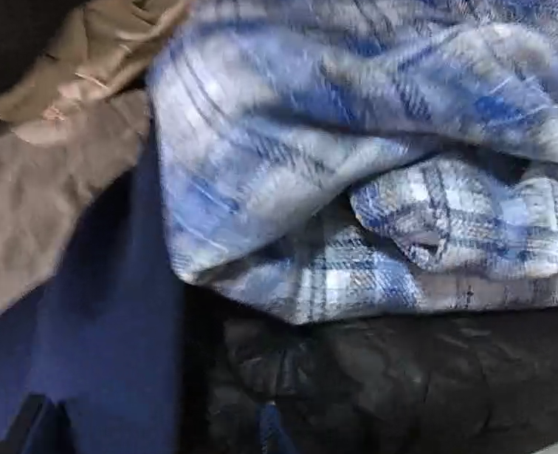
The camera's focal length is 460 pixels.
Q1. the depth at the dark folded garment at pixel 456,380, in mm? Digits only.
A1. 115

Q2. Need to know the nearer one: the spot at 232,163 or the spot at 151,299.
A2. spot at 232,163

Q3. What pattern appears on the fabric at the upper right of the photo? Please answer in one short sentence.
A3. The fabric has a plaid pattern of crossing bands and lines.

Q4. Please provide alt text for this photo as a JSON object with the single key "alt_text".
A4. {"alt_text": "A close view of a pile of clothing or fabric, with a blue and white piece on top and navy, black and brown pieces around it."}

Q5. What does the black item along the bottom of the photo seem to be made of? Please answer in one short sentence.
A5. It seems to be made of a smooth, slightly shiny synthetic fabric.

